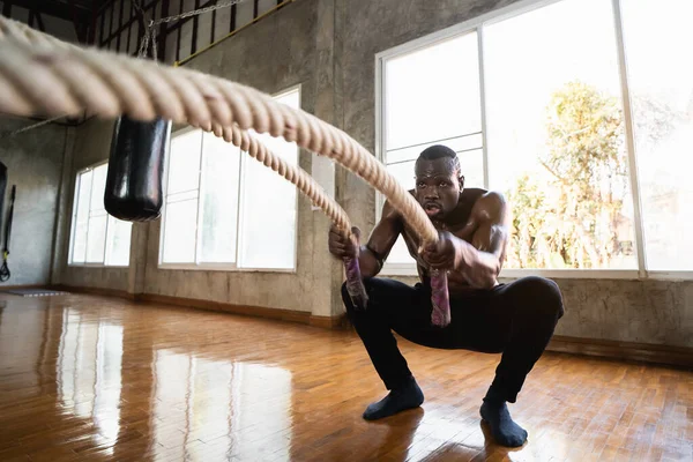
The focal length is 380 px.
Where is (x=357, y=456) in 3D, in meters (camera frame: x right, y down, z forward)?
(0.03, 0.72, 1.22)

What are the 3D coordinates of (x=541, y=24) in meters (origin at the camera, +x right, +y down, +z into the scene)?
(1.72, -1.82, 3.38)

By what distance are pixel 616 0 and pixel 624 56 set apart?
18.1 inches

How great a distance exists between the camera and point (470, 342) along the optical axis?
4.86 feet

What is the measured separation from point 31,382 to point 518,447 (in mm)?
2336

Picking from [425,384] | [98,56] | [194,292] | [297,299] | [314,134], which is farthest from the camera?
[194,292]

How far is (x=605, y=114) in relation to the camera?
301cm

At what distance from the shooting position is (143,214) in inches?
102

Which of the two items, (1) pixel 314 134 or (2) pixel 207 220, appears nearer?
(1) pixel 314 134

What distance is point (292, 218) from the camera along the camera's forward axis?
482 centimetres

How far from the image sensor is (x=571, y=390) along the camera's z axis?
6.53ft

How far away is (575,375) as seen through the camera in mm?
2305

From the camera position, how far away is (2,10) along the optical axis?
839 centimetres

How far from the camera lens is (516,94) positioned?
347 centimetres

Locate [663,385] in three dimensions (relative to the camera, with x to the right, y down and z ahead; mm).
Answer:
(1749, 851, 2113)

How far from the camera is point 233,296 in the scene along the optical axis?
17.5ft

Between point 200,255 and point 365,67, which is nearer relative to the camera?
point 365,67

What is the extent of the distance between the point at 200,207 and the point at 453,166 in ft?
17.6

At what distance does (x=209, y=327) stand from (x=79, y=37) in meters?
9.43

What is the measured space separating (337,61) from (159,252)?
4.60 m

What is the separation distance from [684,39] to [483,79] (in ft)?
4.60

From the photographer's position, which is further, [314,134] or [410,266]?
[410,266]

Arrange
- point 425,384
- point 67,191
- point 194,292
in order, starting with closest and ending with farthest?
point 425,384 < point 194,292 < point 67,191
